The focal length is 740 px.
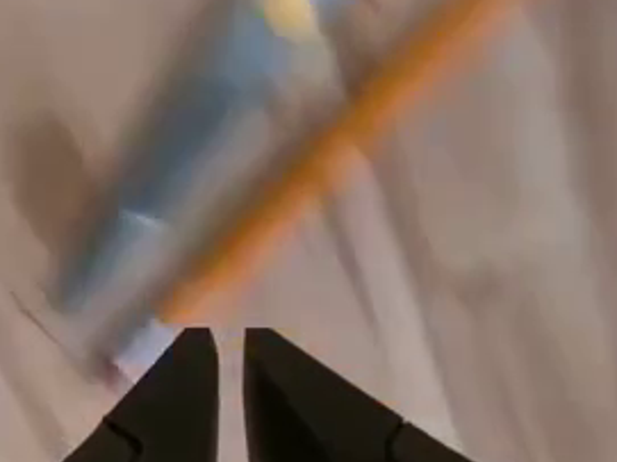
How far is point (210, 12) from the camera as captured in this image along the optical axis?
0.480 feet

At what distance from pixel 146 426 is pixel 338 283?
103mm

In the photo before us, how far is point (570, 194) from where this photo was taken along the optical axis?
183 mm

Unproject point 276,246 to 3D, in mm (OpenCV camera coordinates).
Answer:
(-8, 4, 165)

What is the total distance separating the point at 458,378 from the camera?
0.189m

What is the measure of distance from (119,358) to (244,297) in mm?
31

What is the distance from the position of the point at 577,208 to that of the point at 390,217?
0.045m

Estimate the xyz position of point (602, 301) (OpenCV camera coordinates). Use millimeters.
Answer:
(69, 17, 194)

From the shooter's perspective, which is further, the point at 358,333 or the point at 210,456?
the point at 358,333

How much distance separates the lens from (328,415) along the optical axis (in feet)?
0.256

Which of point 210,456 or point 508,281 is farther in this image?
point 508,281

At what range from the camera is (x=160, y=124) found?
0.149 m

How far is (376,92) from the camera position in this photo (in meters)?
0.162

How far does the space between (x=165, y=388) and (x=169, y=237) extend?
7.8 cm

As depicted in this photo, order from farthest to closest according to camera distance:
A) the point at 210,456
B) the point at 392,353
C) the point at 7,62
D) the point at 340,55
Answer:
the point at 392,353, the point at 340,55, the point at 7,62, the point at 210,456

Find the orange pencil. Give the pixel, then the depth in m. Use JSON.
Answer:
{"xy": [426, 35], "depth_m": 0.162}

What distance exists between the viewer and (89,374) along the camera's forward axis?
0.160 metres

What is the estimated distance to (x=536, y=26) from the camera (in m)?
0.169
